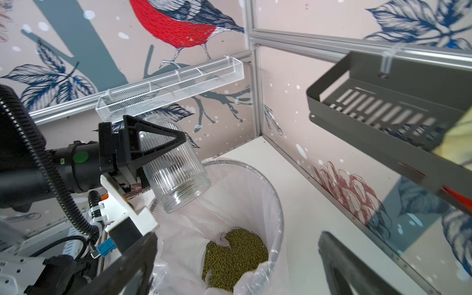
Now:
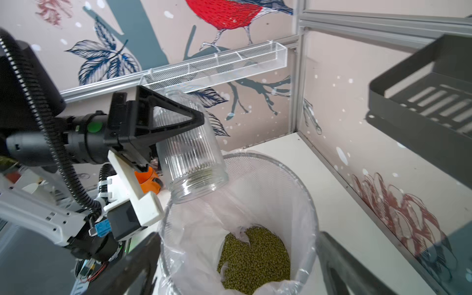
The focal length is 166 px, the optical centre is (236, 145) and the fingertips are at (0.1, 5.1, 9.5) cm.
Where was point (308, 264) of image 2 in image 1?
[277, 244]
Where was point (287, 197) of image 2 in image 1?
[257, 194]
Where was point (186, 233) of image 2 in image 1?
[166, 247]
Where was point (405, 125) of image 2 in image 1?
[335, 121]
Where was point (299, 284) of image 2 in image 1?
[271, 263]
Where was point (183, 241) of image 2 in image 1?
[163, 254]
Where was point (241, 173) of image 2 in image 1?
[213, 180]
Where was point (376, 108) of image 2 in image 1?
[314, 109]
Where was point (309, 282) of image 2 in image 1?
[279, 259]
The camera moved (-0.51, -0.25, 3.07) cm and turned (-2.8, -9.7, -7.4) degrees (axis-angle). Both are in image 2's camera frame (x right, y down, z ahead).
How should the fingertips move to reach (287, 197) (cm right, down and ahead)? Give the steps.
In image 1: (257, 194)
Lens distortion: small
Without the rotation = (257, 194) rotated by (2.8, 9.7, 7.4) degrees = (280, 191)
Disparity in x = 280 - 287 = -7 px, too small to triangulate
Depth by eye ≈ 30.8 cm
Right of the camera ≈ 9.5 cm
Down from the camera ≈ 8.9 cm
From the fingertips = (right, down, depth) - fingertips = (9.5, 8.9, 30.8) - (0.1, 5.1, 9.5) = (9.4, 3.8, 21.3) cm
Is that point where the fingertips would close? no
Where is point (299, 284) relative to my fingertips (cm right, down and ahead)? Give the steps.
In image 1: (271, 263)
Lens distortion: small
Without the rotation = (271, 263) rotated by (2.8, 9.7, 7.4) degrees = (284, 261)
Disparity in y = 261 - 284 = -23 px
Pixels from centre = 261 - 145 = 116 px
Depth = (focal length × move down - pixels from centre × move ahead) / disparity = (166 × (-0.25) - 116 × 3.07) / (-23) = (-41.5 - 356.12) / (-23) = -397.62 / (-23) = 17.3 cm
Right of the camera ≈ 6.5 cm
Down from the camera ≈ 13.5 cm
From the fingertips = (right, down, depth) - fingertips = (6.5, 13.5, 17.3) - (0.1, 5.1, 9.5) = (6.4, 8.4, 7.8) cm
Is that point where the fingertips would close? no
